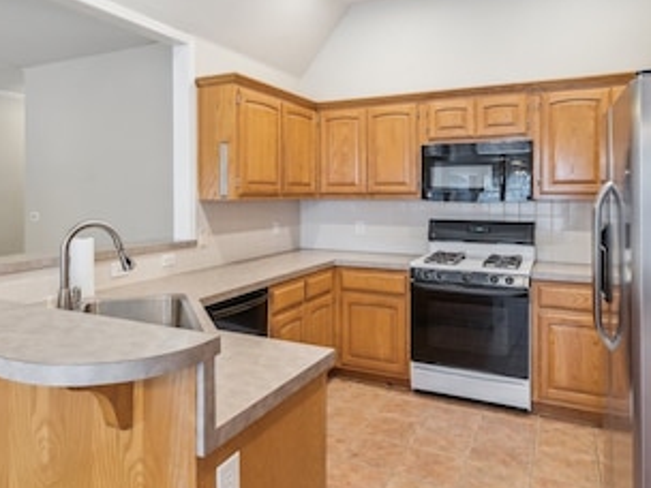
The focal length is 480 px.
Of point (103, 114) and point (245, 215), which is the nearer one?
point (245, 215)

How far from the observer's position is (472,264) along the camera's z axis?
11.3 ft

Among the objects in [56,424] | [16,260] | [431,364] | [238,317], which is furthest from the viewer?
[431,364]

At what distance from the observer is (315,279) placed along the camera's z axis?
3.53 metres

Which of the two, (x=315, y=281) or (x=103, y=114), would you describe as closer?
(x=315, y=281)

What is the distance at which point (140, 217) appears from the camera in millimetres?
4624

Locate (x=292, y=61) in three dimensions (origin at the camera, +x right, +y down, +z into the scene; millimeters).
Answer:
(-302, -1658, 4189)

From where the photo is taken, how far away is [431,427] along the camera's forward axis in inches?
120

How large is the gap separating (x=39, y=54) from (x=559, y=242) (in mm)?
5211

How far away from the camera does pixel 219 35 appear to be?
3426 millimetres

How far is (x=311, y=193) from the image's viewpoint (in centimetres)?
409

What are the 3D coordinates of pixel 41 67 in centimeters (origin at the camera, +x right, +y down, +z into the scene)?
(-314, -197, 511)

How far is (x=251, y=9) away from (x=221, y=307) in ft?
7.16

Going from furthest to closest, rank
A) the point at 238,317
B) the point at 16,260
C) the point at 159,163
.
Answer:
the point at 159,163 → the point at 238,317 → the point at 16,260

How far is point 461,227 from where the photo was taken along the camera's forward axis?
379 centimetres

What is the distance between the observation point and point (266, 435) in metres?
1.28

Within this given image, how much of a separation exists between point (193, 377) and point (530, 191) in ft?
9.72

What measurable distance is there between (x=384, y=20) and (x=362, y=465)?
11.3 feet

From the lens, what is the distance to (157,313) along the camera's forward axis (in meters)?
2.06

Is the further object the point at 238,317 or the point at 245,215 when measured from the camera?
the point at 245,215

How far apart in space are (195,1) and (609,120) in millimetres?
2522

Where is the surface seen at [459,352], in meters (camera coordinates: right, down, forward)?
(0.88, 0.70, 3.30)

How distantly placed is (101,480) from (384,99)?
327cm
